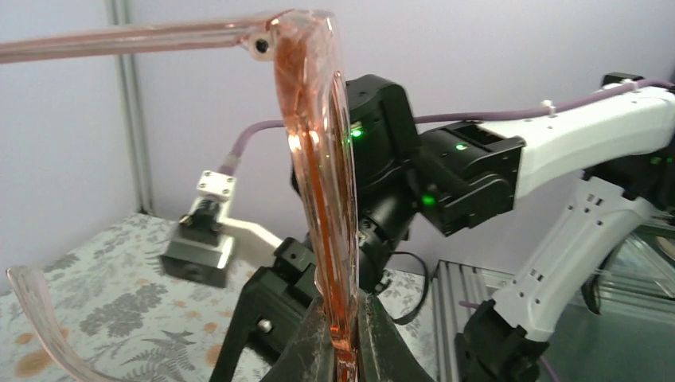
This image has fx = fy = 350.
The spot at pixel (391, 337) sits 6.8 cm from the camera.
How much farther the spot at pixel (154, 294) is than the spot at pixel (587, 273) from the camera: 21.6 cm.
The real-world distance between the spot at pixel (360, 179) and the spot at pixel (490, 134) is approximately 11.8 cm.
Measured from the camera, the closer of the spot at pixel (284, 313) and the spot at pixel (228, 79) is the spot at pixel (284, 313).
